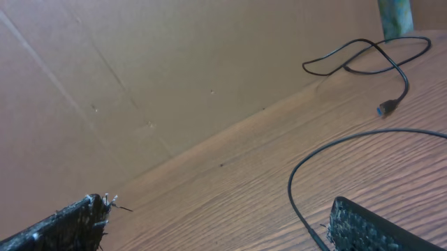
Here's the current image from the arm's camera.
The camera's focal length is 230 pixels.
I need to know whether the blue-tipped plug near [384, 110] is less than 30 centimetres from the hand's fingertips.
No
